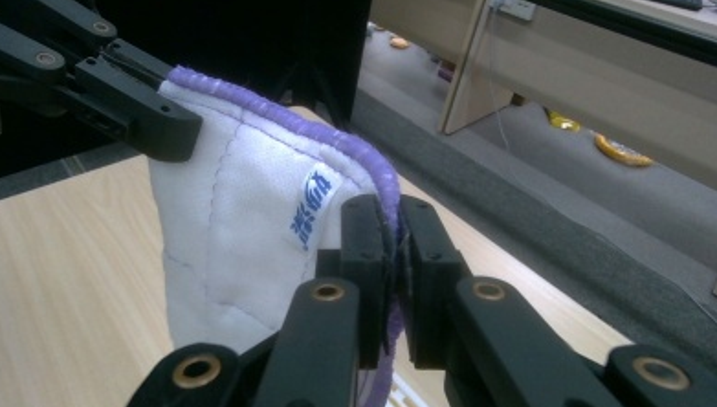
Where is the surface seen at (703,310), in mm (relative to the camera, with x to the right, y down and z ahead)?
(1099, 342, 1304)

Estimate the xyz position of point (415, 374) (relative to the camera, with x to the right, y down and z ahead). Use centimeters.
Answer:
(5.4, 16.3, 38.0)

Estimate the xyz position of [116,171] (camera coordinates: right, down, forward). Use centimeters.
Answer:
(-32.9, -4.4, 52.8)

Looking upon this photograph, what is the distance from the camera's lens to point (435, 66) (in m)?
2.42

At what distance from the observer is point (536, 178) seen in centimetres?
171.9

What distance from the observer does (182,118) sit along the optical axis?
0.13 meters

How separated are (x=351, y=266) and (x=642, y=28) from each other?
1026mm

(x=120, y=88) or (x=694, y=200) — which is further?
(x=694, y=200)

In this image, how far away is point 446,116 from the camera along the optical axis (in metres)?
1.81

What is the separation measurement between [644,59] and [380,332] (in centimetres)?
151.3

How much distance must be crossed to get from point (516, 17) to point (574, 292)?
3.199 feet

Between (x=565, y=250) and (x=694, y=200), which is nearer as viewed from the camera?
(x=565, y=250)

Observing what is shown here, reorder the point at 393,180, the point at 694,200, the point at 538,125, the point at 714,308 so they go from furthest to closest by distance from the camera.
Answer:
the point at 538,125 → the point at 694,200 → the point at 714,308 → the point at 393,180

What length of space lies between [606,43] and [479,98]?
0.62 m

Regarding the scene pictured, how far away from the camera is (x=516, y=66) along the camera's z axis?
1.53 metres

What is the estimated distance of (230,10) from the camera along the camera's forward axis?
49.48 inches

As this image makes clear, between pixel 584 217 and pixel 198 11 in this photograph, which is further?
pixel 584 217

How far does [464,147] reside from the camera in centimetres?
182.1

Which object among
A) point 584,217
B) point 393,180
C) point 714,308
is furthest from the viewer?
point 584,217

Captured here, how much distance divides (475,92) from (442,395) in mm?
1664

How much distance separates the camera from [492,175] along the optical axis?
1694 mm

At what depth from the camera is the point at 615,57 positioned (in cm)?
128.0

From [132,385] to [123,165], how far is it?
0.32m
